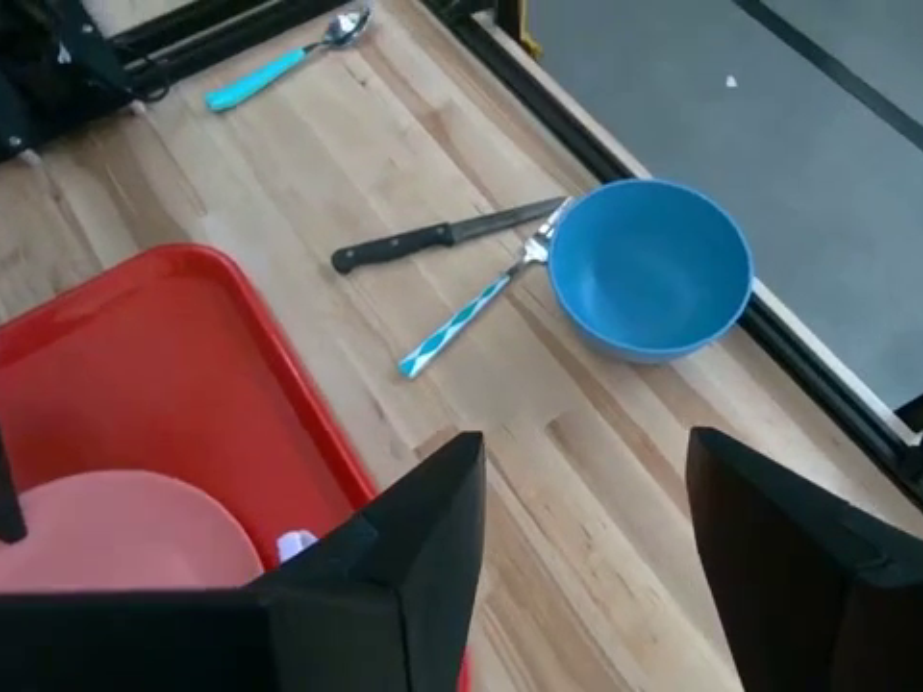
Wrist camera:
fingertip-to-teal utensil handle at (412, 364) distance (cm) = 39.5
